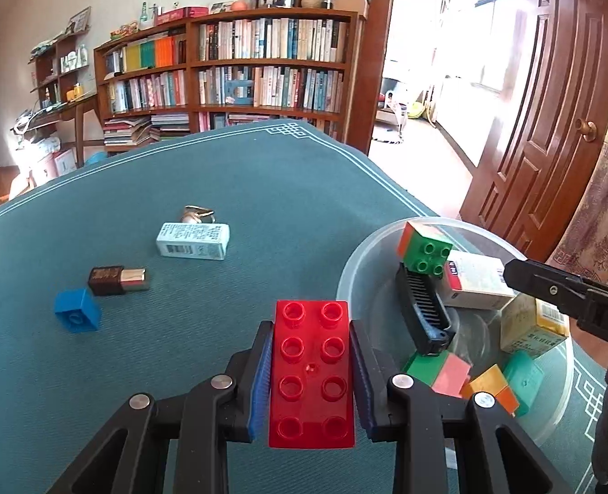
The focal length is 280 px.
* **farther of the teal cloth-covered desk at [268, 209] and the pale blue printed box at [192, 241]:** teal cloth-covered desk
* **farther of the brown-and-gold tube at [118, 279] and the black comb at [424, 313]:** brown-and-gold tube
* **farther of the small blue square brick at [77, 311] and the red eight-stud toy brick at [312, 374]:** small blue square brick
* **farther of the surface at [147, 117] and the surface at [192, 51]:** surface at [147, 117]
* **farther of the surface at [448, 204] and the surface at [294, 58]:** surface at [448, 204]
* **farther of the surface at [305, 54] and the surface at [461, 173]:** surface at [461, 173]
